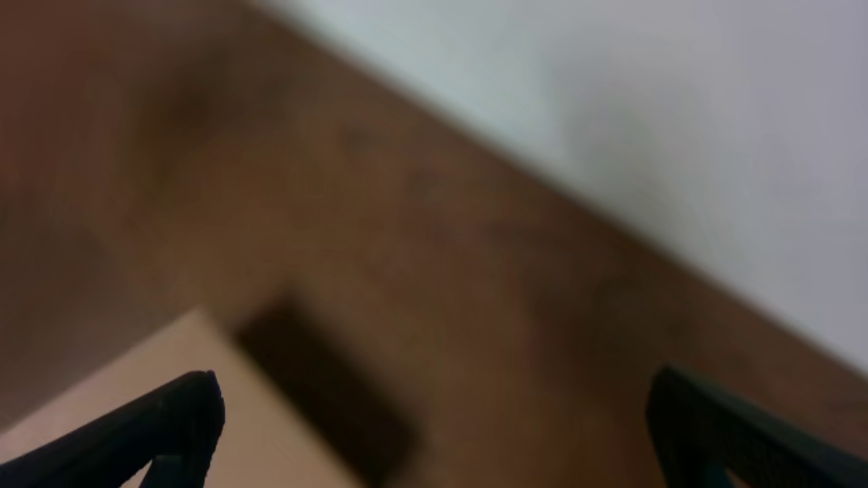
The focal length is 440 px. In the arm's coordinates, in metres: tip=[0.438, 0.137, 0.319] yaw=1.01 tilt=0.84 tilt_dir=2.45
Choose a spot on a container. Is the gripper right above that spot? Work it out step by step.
Container: at (271, 441)
Spot straight below the gripper: (378, 423)
Error right in the image ≈ -0.072 m
Error up in the image ≈ -0.013 m
Image right, in the arm's axes = (cos(yaw), sin(yaw)) = (cos(1.01), sin(1.01)) = (0.532, 0.847)
Image up, in the arm's axes = (-sin(yaw), cos(yaw)) = (-0.847, 0.532)
Move = error right × image right + error up × image up = -0.072 × (0.532, 0.847) + (-0.013) × (-0.847, 0.532) = (-0.027, -0.068) m
Target = tip + move = (0.438, 0.137) + (-0.027, -0.068) = (0.411, 0.069) m
Length of the move = √((-0.027)² + (-0.068)²) = 0.073 m
Lined up (within 0.02 m)? 0.073 ≥ 0.02, so no
